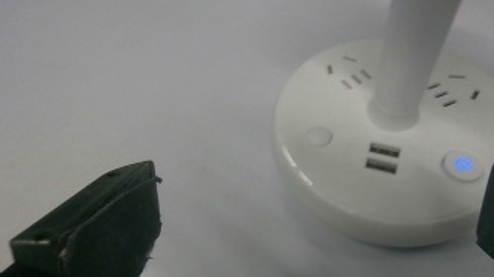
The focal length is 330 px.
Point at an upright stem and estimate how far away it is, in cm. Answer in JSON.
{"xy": [417, 42], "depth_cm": 11.6}
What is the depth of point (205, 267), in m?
0.155
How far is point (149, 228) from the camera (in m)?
0.082
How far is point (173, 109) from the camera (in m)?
0.212
